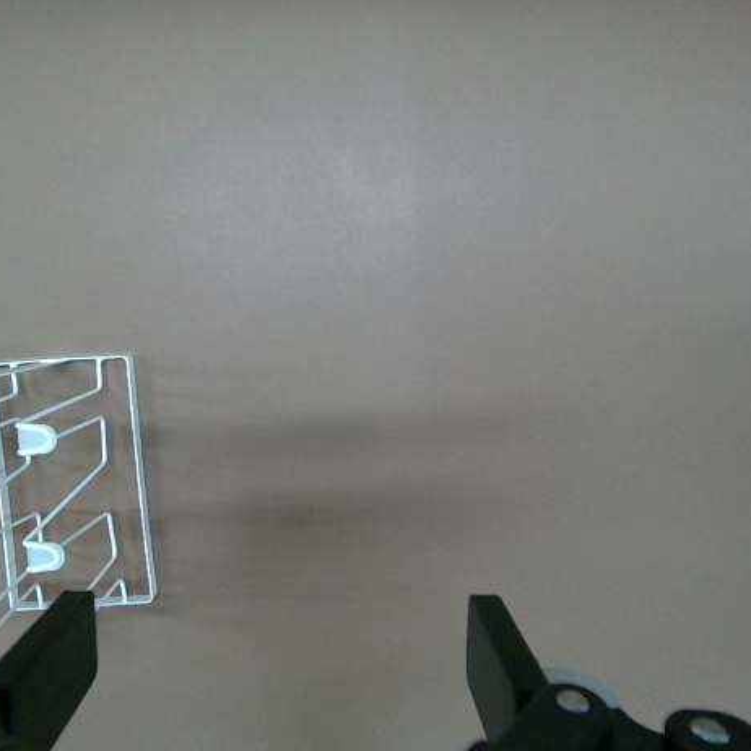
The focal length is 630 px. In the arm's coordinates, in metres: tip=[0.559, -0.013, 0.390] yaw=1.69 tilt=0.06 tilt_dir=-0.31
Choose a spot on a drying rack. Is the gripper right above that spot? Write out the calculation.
Drying rack: at (30, 441)
Spot straight below the gripper: (324, 375)
Gap right in the image ~ -0.188 m
Gap up in the image ~ -0.016 m
Image right, in the arm's axes = (cos(yaw), sin(yaw)) = (cos(1.69), sin(1.69)) = (-0.119, 0.993)
Image up, in the arm's axes = (-sin(yaw), cos(yaw)) = (-0.993, -0.119)
Move = gap right * image right + gap up * image up = -0.188 * (-0.119, 0.993) + (-0.016) * (-0.993, -0.119) = (0.038, -0.185) m
New position = tip + move = (0.559, -0.013) + (0.038, -0.185) = (0.597, -0.198) m
Distance to move = sqrt(0.038**2 + (-0.185)**2) = 0.189 m
Lined up (within 0.02 m)? 0.189 >= 0.02, so no
